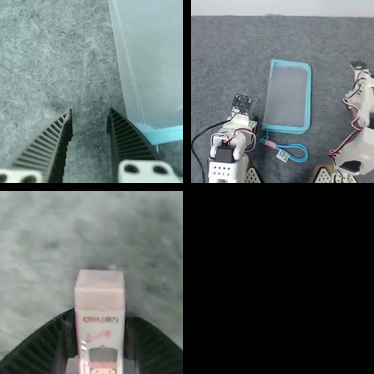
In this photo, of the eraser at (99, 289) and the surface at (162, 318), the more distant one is the surface at (162, 318).
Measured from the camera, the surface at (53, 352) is 10.5 centimetres away.
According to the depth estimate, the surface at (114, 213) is 11.4 centimetres from the camera.
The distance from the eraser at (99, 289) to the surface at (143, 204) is 3.6 centimetres.
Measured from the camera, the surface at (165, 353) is 10.5 centimetres away.
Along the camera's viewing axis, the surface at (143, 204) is 11.2 centimetres out.
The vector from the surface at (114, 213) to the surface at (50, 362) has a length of 5.8 centimetres.
